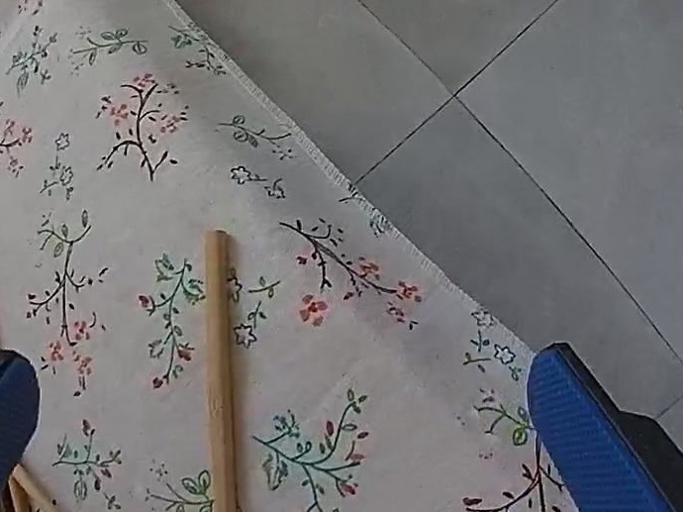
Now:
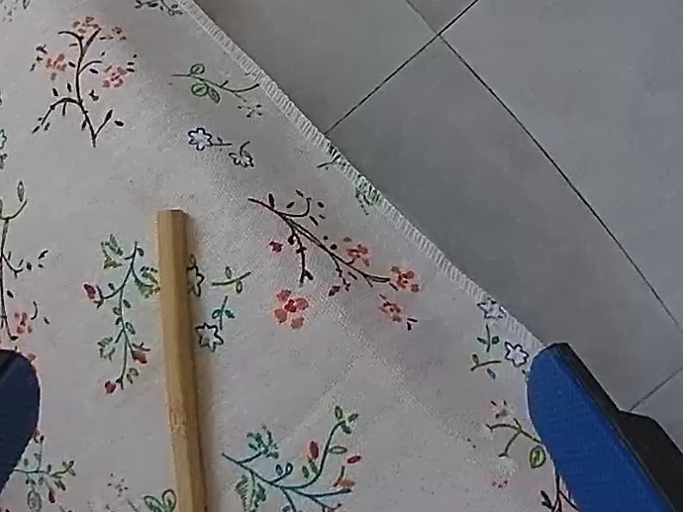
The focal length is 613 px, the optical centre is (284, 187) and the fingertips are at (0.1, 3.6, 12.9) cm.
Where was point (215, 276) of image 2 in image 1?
[251, 284]
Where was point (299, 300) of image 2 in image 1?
[320, 303]
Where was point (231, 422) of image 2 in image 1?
[260, 407]
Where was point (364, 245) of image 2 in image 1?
[376, 263]
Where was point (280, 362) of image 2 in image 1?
[303, 355]
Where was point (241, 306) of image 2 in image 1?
[271, 309]
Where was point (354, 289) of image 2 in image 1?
[366, 296]
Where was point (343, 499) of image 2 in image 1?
[354, 472]
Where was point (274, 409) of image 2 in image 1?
[297, 394]
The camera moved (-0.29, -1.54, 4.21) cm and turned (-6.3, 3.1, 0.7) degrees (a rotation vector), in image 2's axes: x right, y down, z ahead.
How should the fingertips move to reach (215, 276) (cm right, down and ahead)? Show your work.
Same point in image 1: (251, 284)
Lens distortion: small
With the camera's turn undone = (251, 284) rotated by (6.3, -3.1, -0.7) degrees = (219, 217)
Shift in y = 217 - 276 = -59 px
Pixels from centre = 217 - 187 = 30 px
Depth = (focal length * move down - pixels from centre * move ahead) / shift = (613 * (-1.54) - 30 * 4.21) / (-59) = (-944.02 - 126.3) / (-59) = -1070.32 / (-59) = 18.1 cm
Right of the camera = (x - centre x) * depth / focal length = (215 - 284) * 18.1 / 613 = -2.0 cm
Down from the camera = (y - centre y) * depth / focal length = (276 - 187) * 18.1 / 613 = 2.6 cm
From the fingertips = (right, down, depth) - fingertips = (-2.0, 2.6, 18.1) - (0.1, 3.6, 12.9) = (-2.1, -1.0, 5.2) cm
Between the fingers? no
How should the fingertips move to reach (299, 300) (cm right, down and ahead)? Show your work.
Same point in image 1: (320, 303)
Lens distortion: small
With the camera's turn undone = (320, 303) rotated by (6.3, -3.1, -0.7) degrees = (287, 234)
Shift in y = 234 - 300 = -66 px
Pixels from centre = 234 - 187 = 47 px
Depth = (focal length * move down - pixels from centre * move ahead) / shift = (613 * (-1.54) - 47 * 4.21) / (-66) = (-944.02 - 197.87) / (-66) = -1141.89 / (-66) = 17.3 cm
Right of the camera = (x - centre x) * depth / focal length = (299 - 284) * 17.3 / 613 = 0.4 cm
Down from the camera = (y - centre y) * depth / focal length = (300 - 187) * 17.3 / 613 = 3.2 cm
From the fingertips = (right, down, depth) - fingertips = (0.4, 3.2, 17.3) - (0.1, 3.6, 12.9) = (0.3, -0.4, 4.4) cm
Between the fingers? no
